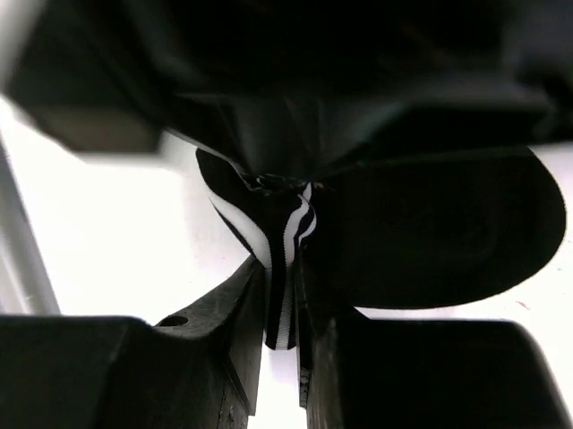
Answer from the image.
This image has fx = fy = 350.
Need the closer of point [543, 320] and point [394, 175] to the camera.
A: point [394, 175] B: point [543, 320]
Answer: A
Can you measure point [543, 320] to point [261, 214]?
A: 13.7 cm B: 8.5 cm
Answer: A
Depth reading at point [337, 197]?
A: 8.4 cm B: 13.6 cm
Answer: B
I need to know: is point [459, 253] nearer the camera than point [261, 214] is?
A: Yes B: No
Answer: B
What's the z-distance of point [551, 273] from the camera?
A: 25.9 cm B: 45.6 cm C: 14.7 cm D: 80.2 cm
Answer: C
